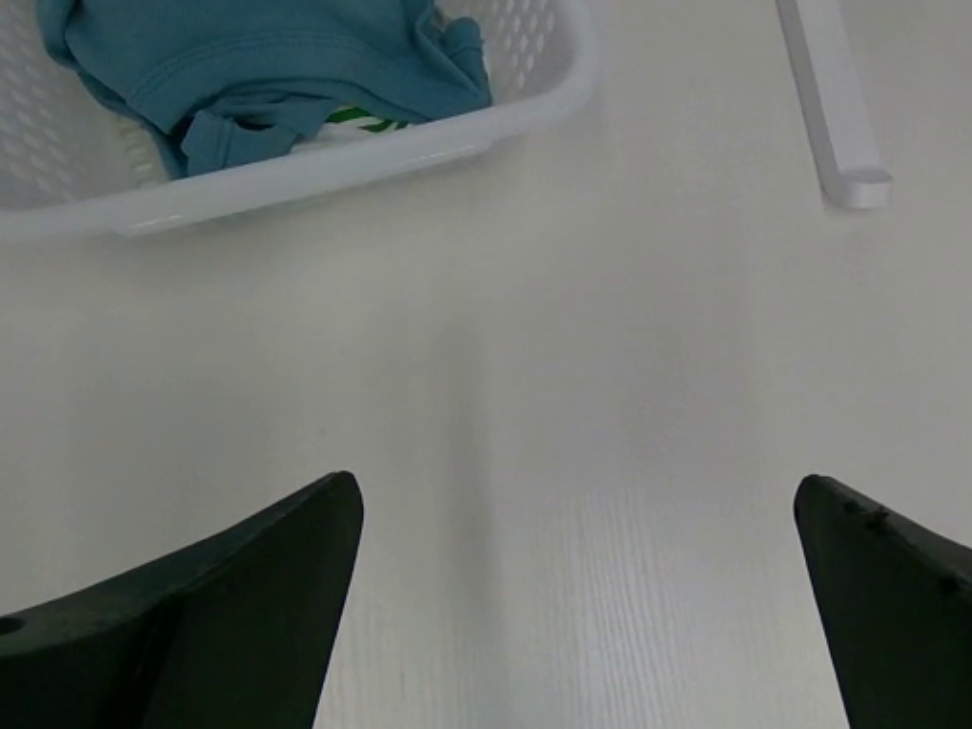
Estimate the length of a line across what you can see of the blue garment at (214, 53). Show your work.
Real span ≈ 18.4 cm
Edges: (48, 53), (481, 53)
Span in the image = 481 - 48 = 433 px
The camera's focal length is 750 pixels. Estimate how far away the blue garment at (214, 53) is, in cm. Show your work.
Depth = focal length × real span / span in the image = 750 × 18.4 / 433 = 31.9 cm
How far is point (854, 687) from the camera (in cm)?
12.0
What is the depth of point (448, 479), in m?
0.37
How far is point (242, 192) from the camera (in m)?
0.27
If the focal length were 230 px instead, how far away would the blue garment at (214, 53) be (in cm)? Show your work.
Depth = focal length × real span / span in the image = 230 × 18.4 / 433 = 9.8 cm
